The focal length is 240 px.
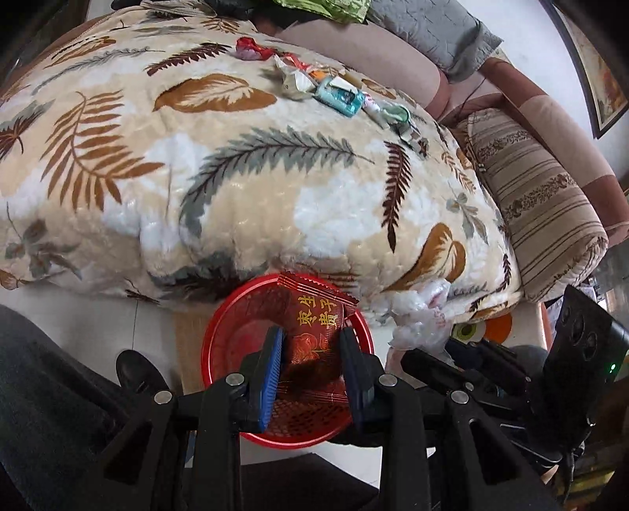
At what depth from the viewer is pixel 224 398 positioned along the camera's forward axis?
6.6cm

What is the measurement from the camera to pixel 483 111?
0.633 m

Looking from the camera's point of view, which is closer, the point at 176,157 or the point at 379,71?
the point at 176,157

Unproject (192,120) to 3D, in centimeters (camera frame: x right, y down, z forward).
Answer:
(-11.6, -14.7, 18.2)

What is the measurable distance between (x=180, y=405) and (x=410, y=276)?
12.13 inches

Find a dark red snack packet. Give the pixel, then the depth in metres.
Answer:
(315, 318), 0.126 metres

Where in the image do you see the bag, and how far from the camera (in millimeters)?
(417, 315), 150 millimeters

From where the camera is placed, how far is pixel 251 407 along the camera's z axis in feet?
0.220

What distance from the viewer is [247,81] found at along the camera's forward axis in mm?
259

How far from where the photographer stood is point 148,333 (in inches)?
17.42

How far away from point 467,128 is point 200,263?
102.4cm

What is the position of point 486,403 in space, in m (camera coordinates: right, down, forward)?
(0.095, 0.071, 0.089)

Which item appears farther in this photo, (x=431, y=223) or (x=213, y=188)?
(x=431, y=223)

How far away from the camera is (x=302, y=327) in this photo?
0.402 feet

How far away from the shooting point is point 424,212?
314mm

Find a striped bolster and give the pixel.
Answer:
(537, 204)

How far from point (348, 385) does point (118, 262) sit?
25.7 cm

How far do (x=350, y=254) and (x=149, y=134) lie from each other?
0.239m

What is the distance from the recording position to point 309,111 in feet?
0.928

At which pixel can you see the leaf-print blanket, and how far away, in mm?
[236, 177], 194 mm

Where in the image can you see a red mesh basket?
(219,345)

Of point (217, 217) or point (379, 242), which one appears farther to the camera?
point (379, 242)
